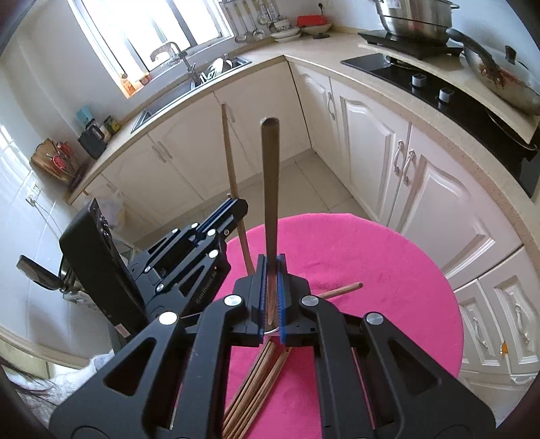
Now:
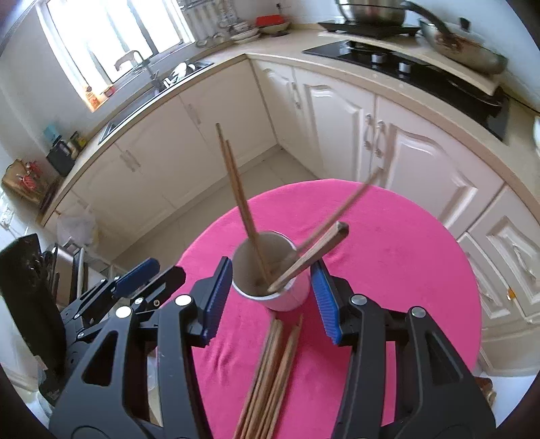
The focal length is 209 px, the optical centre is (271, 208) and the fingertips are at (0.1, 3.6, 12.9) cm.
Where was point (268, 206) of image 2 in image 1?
[281, 233]
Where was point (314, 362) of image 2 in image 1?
[294, 383]
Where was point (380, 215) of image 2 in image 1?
[387, 263]
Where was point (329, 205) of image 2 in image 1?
[341, 243]
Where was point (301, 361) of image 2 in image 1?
[283, 380]
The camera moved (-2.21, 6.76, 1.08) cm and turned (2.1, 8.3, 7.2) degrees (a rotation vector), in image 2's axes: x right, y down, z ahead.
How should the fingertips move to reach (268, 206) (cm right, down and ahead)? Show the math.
Match in image 1: (281, 233)
Lens distortion: small
Without the rotation = (281, 233) rotated by (-2.1, -8.3, -7.2) degrees = (254, 241)
Shift in y = 241 - 206 = 35 px
Pixels from centre = 241 - 208 = 33 px
Depth = (focal length × move down - pixels from centre × move ahead) / shift = (209 × 6.76 - 33 × 1.08) / 35 = (1412.84 - 35.64) / 35 = 1377.2 / 35 = 39.3 cm
Right of the camera = (x - centre x) × depth / focal length = (268 - 271) × 39.3 / 209 = -0.6 cm
Down from the camera = (y - centre y) × depth / focal length = (206 - 208) × 39.3 / 209 = -0.4 cm
Offset = (right, down, depth) - fingertips = (-0.6, -0.4, 39.3) - (0.1, 3.6, 12.9) = (-0.7, -4.0, 26.4) cm
Is that point where the fingertips would close? no
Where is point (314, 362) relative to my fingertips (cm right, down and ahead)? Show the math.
Match in image 1: (294, 383)
Lens distortion: too large to triangulate
Depth by eye ≈ 22.0 cm
Right of the camera ≈ 5.7 cm
Down from the camera ≈ 20.8 cm
Offset = (right, down, depth) - fingertips = (5.7, 20.8, 22.0) - (0.1, 3.6, 12.9) = (5.6, 17.2, 9.1) cm
Is that point where the fingertips would close? no
